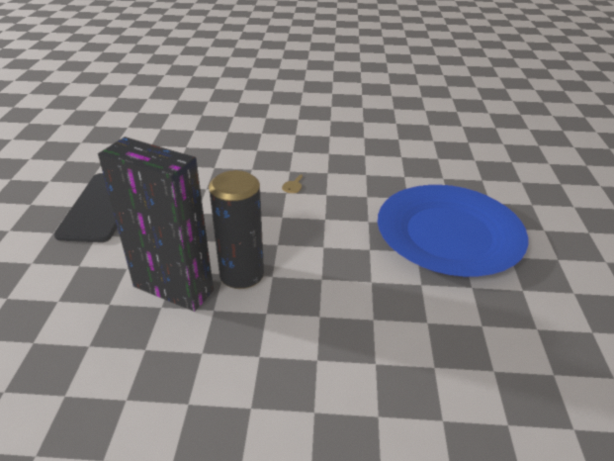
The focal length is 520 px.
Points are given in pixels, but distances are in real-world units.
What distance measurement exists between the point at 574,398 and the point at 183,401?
0.373 meters

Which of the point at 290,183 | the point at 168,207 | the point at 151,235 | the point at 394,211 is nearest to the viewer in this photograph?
the point at 168,207

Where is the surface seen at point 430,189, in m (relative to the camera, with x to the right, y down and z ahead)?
(0.178, -0.059, 0.750)

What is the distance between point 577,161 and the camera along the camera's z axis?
844mm

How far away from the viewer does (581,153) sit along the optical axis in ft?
2.837

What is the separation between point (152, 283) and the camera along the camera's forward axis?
581mm

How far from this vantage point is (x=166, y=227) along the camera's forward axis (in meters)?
0.511

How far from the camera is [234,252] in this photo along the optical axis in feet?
1.855

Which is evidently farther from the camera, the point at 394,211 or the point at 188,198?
the point at 394,211

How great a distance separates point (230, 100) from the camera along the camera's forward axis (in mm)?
1003

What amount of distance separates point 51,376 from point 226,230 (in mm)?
222

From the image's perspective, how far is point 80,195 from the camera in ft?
2.407

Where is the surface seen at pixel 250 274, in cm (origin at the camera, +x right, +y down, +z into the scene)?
(-6.4, 5.0, 59.1)

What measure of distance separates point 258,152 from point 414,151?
0.258 meters

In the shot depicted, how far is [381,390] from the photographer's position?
503 millimetres

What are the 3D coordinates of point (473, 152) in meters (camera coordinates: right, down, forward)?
(0.275, -0.128, 0.861)

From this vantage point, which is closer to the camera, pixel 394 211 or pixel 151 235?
pixel 151 235

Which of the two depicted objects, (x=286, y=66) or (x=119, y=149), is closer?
(x=119, y=149)

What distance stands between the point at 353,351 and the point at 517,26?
1201 millimetres

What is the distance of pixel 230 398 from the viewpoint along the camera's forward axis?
493 mm

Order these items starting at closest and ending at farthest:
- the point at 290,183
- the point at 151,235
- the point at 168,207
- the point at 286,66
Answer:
the point at 168,207, the point at 151,235, the point at 290,183, the point at 286,66

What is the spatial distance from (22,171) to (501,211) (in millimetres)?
709

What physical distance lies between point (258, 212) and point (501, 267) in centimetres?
29.8
